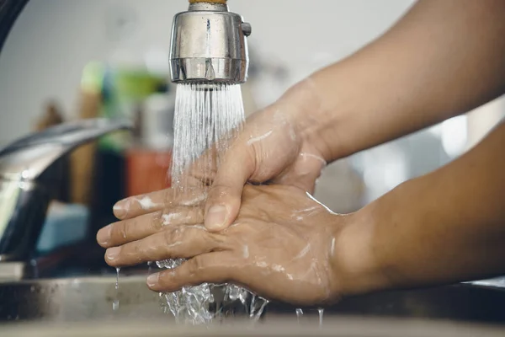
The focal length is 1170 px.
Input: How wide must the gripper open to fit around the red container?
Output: approx. 0.08 m
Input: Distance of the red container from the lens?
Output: approx. 1.57 m
